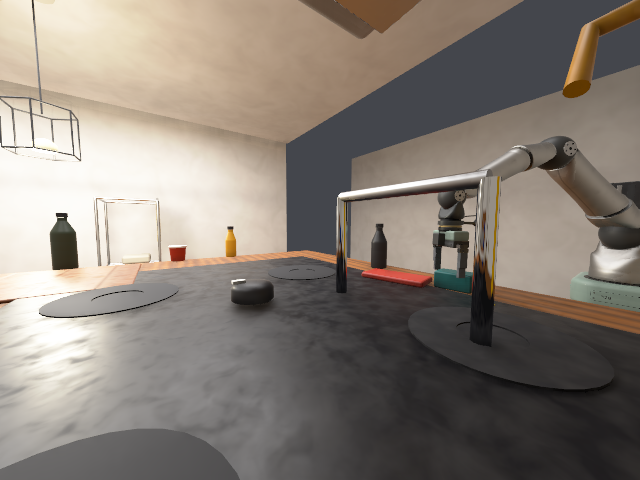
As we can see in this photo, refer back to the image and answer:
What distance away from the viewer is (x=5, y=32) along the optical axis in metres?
1.880

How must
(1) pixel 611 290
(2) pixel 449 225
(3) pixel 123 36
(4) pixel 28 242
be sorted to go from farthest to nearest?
(4) pixel 28 242 → (3) pixel 123 36 → (1) pixel 611 290 → (2) pixel 449 225

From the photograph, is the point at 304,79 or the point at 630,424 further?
the point at 304,79

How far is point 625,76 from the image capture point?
7.816 ft

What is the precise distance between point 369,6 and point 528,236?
3569 millimetres

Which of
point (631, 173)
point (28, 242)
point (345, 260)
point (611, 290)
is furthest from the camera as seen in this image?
point (28, 242)

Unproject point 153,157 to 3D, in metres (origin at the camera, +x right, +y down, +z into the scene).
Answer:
(-2.420, -1.199, 3.355)

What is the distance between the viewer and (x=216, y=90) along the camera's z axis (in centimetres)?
269.5

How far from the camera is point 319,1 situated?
0.771m

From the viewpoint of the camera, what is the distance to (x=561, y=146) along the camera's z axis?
0.679 m

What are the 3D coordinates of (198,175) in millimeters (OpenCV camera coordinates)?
(-1948, -1034, 3700)

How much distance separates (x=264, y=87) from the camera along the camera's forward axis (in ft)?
8.634

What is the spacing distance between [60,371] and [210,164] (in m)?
4.041

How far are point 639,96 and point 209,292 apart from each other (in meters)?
4.207

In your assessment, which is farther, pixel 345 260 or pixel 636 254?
pixel 636 254

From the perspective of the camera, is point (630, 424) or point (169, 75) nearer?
point (630, 424)

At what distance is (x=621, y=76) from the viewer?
7.883ft

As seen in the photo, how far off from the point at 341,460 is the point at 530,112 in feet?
14.135

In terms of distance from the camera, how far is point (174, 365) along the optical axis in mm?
310

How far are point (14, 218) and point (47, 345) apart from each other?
12.701 feet

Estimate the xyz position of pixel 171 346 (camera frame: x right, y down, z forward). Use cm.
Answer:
(-23.0, 16.5, 35.8)

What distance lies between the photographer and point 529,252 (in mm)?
3054

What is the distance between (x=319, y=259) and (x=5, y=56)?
3558mm
